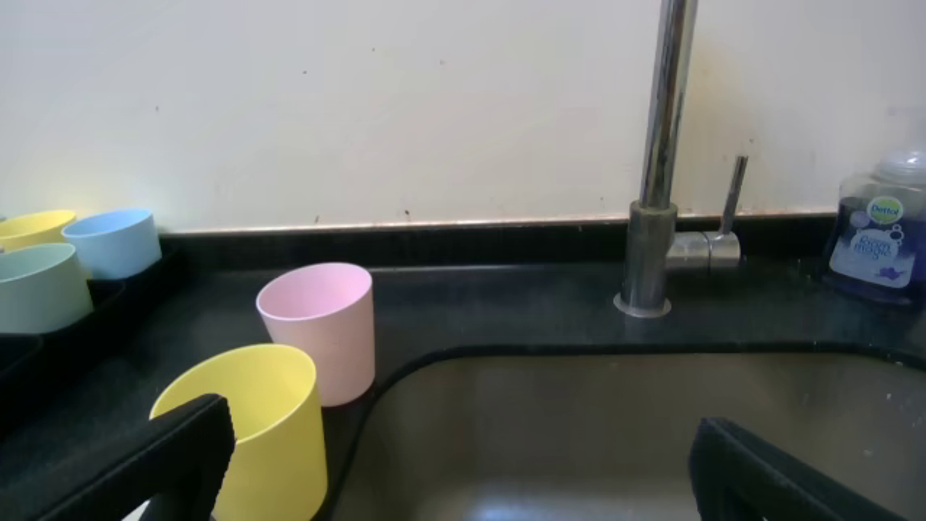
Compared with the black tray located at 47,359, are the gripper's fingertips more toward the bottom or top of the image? bottom
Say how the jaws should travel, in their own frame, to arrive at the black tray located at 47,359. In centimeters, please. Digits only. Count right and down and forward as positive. -31.2, 15.2, 20.0
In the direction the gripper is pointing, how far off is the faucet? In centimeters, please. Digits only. 27.6
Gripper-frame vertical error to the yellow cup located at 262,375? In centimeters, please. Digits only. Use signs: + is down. 10.7
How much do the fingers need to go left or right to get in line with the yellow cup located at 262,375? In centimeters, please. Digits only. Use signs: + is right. -11.6
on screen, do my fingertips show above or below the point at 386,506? above
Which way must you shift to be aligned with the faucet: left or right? right
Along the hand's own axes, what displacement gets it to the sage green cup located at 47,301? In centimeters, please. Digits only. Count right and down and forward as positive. -33.9, 12.9, 24.4
